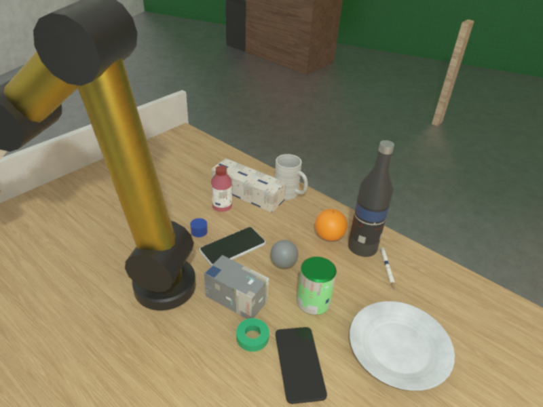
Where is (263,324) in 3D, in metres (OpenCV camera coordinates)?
(-0.017, 0.247, 0.916)

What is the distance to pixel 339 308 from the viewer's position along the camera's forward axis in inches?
38.62

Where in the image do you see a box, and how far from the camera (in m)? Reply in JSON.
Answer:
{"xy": [236, 287], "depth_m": 0.918}

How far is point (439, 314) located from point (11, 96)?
0.935 meters

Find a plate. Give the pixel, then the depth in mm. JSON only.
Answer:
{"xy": [402, 346], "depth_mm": 909}

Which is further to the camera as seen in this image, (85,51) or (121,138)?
(121,138)

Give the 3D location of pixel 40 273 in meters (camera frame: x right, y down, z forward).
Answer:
(-0.526, 0.158, 1.021)

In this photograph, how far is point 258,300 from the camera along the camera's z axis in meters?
0.935

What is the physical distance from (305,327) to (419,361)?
23.0cm

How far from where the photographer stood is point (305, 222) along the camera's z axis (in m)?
1.203

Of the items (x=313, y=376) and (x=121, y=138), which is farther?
(x=313, y=376)

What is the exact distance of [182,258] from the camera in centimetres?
92.8

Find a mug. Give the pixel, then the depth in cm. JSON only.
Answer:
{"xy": [290, 174], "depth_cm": 122.6}

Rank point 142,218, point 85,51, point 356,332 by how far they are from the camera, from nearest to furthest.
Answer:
point 85,51 → point 142,218 → point 356,332

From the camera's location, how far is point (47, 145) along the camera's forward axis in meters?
1.238

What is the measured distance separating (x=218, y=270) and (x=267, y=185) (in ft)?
1.127

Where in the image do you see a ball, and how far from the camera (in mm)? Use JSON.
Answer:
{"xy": [284, 254], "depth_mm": 1026}

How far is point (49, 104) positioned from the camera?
0.750 meters

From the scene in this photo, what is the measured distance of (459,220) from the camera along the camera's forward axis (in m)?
2.261

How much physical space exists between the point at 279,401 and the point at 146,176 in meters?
0.470

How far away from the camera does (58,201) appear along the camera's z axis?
4.021ft
